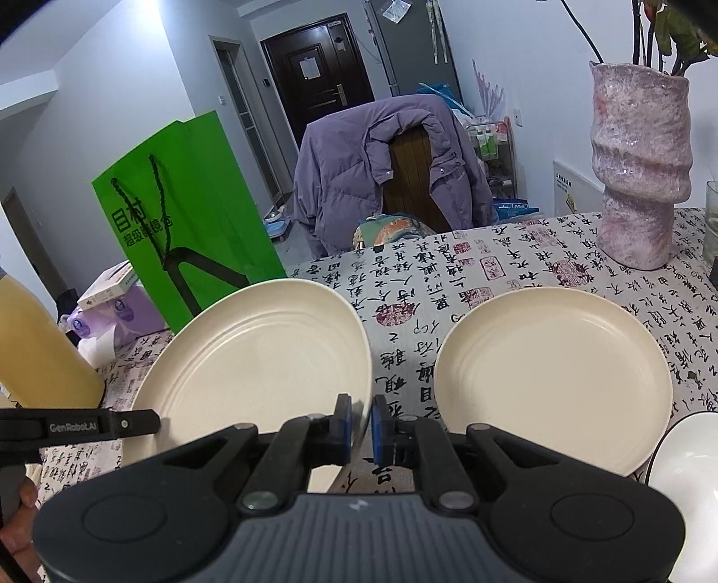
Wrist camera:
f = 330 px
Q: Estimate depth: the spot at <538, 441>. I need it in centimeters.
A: The camera sees the spot at <538, 441> at a depth of 21.0 cm.
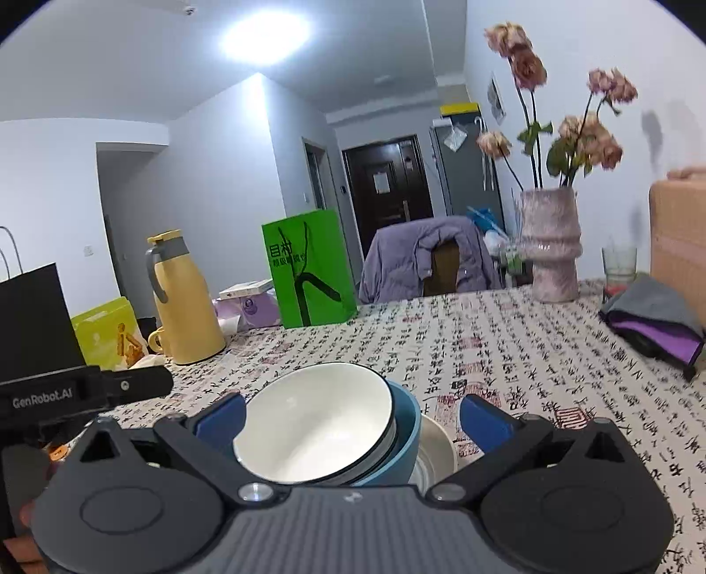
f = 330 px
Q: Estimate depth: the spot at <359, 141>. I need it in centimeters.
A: The camera sees the spot at <359, 141> at a depth of 462.4 cm.
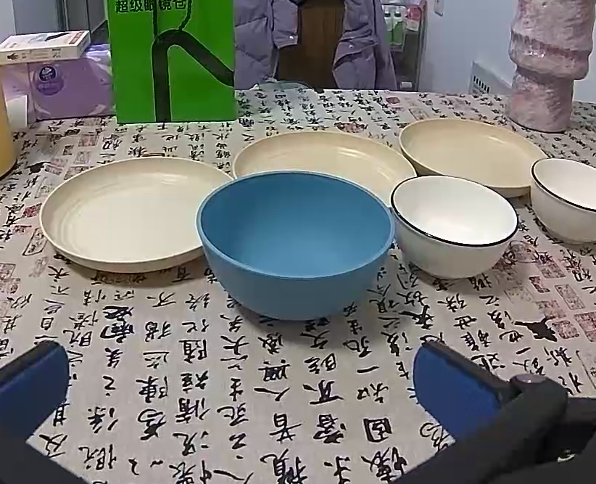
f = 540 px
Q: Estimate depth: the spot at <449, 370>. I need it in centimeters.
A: The camera sees the spot at <449, 370> at a depth of 12.0 cm.
